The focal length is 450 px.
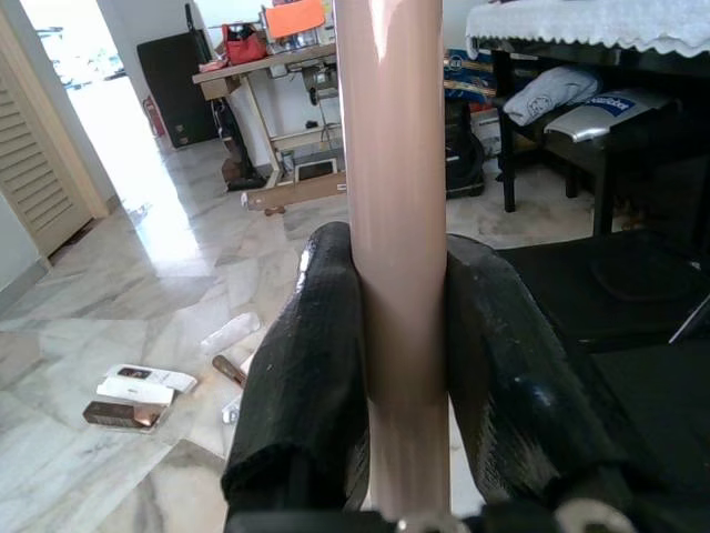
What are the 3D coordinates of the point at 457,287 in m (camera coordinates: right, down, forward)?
(0.018, 0.004, 0.078)

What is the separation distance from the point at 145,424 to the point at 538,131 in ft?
4.24

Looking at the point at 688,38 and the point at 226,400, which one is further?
the point at 226,400

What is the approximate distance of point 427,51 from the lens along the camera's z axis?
71 mm

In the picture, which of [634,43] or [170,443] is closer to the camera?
[634,43]

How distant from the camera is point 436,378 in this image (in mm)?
82

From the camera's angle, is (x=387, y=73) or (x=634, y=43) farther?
(x=634, y=43)

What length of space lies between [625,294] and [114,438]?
125.4cm

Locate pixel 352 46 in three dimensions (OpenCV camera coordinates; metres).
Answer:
(-0.001, -0.035, 0.072)

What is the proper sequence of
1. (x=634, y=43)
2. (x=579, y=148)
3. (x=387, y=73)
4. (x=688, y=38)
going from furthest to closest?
(x=579, y=148), (x=634, y=43), (x=688, y=38), (x=387, y=73)

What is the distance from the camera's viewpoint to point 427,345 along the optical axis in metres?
0.08

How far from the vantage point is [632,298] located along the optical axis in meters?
0.87

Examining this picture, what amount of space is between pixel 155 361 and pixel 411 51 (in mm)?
1503

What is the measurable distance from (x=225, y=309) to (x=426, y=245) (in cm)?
154.2

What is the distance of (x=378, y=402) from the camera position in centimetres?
8.6

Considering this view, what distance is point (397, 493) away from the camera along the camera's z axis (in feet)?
0.30

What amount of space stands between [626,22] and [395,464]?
1141 mm

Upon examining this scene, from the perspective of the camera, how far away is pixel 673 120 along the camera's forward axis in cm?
98.4

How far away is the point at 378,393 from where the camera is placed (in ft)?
0.28

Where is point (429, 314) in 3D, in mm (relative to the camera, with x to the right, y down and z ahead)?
(13, 9, 79)

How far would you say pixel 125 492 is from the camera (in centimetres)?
100.4

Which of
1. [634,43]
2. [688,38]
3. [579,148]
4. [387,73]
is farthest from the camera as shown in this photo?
[579,148]
